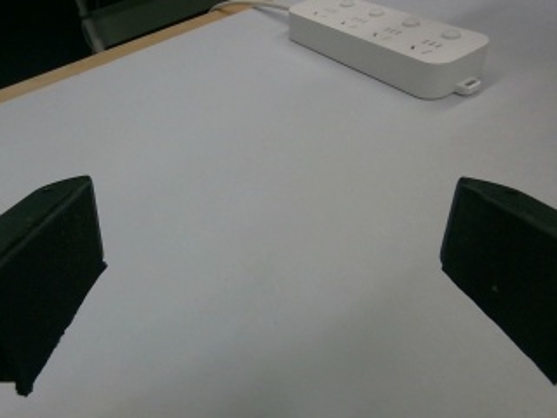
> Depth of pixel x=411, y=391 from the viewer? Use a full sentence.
Pixel x=411, y=391 sits 16.6 centimeters from the camera.
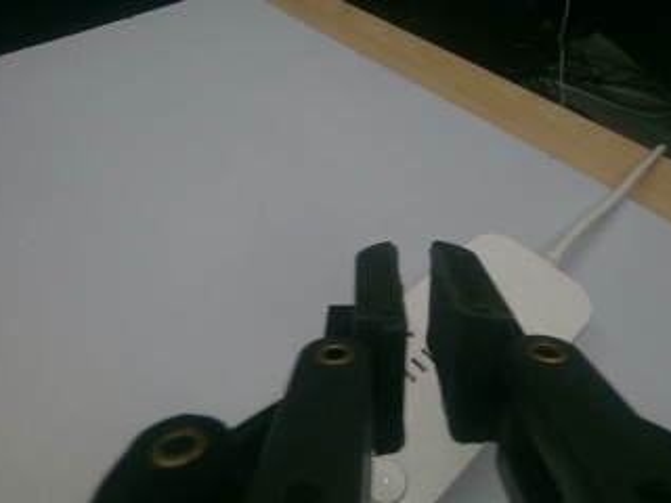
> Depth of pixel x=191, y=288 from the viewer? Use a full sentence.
Pixel x=191, y=288 sits 25.1 centimeters from the camera.
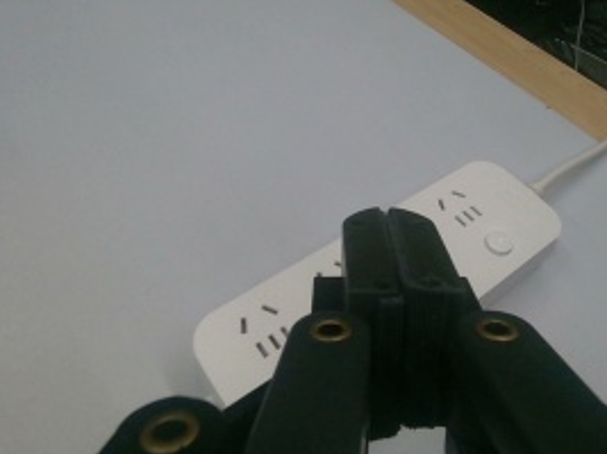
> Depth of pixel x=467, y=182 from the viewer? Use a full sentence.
Pixel x=467, y=182 sits 27.9 centimeters from the camera.
